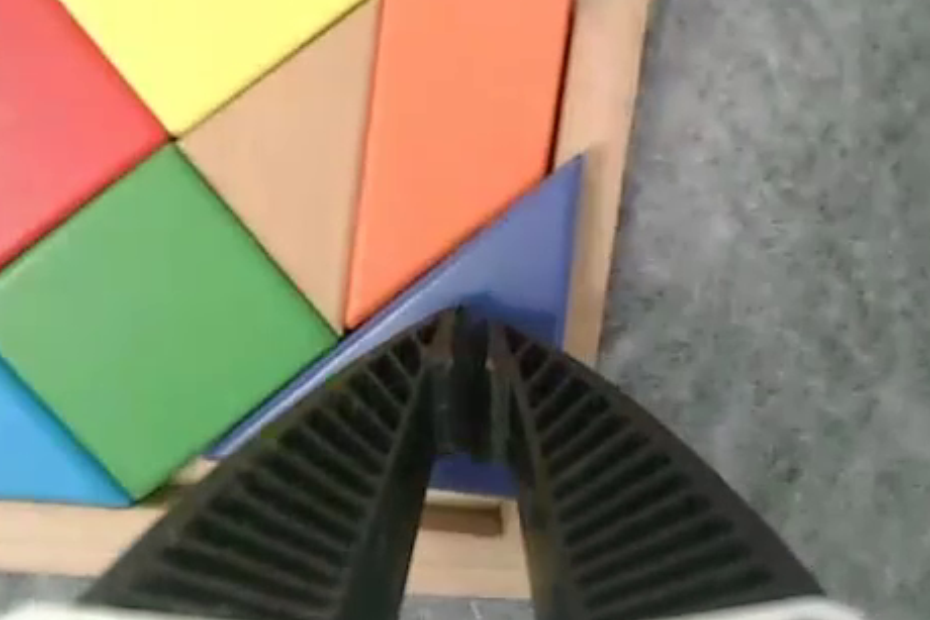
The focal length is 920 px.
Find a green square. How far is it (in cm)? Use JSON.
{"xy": [144, 318], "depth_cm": 12.7}
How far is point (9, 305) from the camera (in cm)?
12.4
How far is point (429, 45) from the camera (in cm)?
12.7
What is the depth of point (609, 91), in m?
0.131
